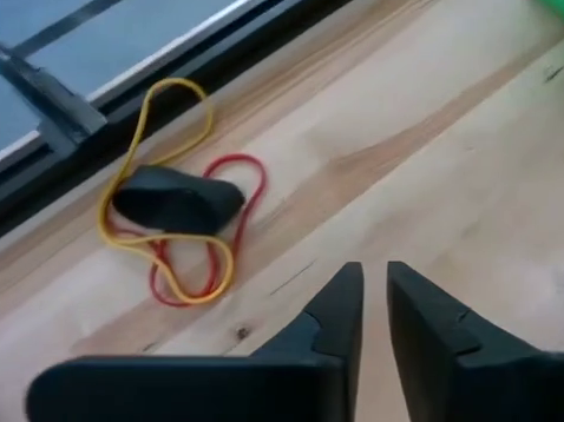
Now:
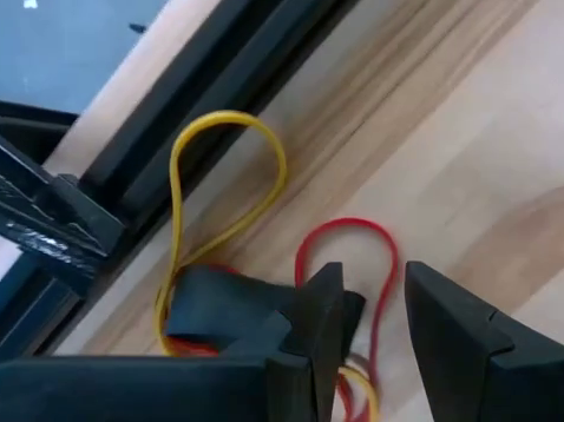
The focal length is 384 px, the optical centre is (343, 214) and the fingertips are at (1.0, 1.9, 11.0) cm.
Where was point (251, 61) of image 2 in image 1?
[205, 60]
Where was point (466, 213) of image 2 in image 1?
[309, 159]
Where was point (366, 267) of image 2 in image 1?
[246, 183]
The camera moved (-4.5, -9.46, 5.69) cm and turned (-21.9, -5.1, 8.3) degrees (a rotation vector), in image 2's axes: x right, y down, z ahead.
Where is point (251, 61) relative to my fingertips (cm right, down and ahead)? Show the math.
In image 1: (205, 60)
Lens distortion: small
Without the rotation = (205, 60) rotated by (21.9, 5.1, -8.3) degrees = (175, -115)
Shift in y = -115 - 61 = -176 px
Pixels from centre = -115 - 214 = -329 px
Depth = (focal length * move down - pixels from centre * move ahead) / shift = (384 * (-9.46) - (-329) * 5.69) / (-176) = (-3632.64 - (-1872.01)) / (-176) = -1760.63 / (-176) = 10.0 cm
Right of the camera = (x - centre x) * depth / focal length = (251 - 343) * 10.0 / 384 = -2.4 cm
Down from the camera = (y - centre y) * depth / focal length = (61 - 214) * 10.0 / 384 = -4.0 cm
From the fingertips = (right, down, depth) - fingertips = (-2.4, -4.0, 10.0) - (1.0, 1.9, 11.0) = (-3.4, -5.9, -1.0) cm
Between the fingers? no
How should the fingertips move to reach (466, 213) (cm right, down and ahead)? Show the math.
In image 1: (309, 159)
Lens distortion: small
Without the rotation = (309, 159) rotated by (21.9, 5.1, -8.3) degrees = (321, -3)
Shift in y = -3 - 213 = -216 px
Pixels from centre = -3 - 214 = -217 px
Depth = (focal length * move down - pixels from centre * move ahead) / shift = (384 * (-9.46) - (-217) * 5.69) / (-216) = (-3632.64 - (-1234.73)) / (-216) = -2397.91 / (-216) = 11.1 cm
Right of the camera = (x - centre x) * depth / focal length = (466 - 343) * 11.1 / 384 = 3.6 cm
Down from the camera = (y - centre y) * depth / focal length = (213 - 214) * 11.1 / 384 = 0.0 cm
From the fingertips = (right, down, depth) - fingertips = (3.6, 0.0, 11.1) - (1.0, 1.9, 11.0) = (2.6, -1.9, 0.1) cm
Between the fingers? maybe
